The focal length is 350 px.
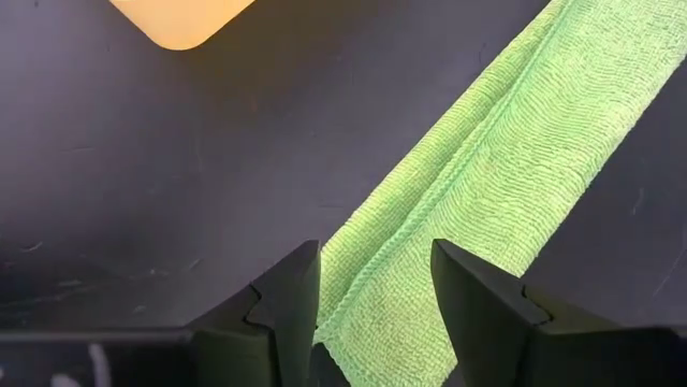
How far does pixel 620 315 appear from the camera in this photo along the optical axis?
168 mm

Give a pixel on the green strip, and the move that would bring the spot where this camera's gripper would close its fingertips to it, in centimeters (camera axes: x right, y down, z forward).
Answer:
[354, 321], offset (-0.6, 3.8, 5.0)

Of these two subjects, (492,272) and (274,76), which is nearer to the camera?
(492,272)

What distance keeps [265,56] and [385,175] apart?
0.314 ft

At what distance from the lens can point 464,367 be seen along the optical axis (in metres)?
0.084

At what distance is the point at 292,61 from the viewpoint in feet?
0.638

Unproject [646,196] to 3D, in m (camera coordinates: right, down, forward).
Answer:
(0.160, 0.000, 0.182)

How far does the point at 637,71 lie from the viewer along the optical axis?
0.187m

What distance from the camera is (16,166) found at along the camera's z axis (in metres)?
0.179

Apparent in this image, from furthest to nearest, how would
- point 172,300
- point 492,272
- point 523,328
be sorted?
point 172,300 > point 492,272 > point 523,328

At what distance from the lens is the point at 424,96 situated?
0.192 meters

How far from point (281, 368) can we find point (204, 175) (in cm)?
13.6

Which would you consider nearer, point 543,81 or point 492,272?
point 492,272

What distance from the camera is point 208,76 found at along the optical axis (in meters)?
0.191

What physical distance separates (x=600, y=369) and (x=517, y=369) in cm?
2.0

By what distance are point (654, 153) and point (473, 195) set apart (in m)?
0.108

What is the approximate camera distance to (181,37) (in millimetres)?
183

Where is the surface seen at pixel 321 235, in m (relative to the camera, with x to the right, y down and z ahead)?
(-0.012, 0.019, 0.172)
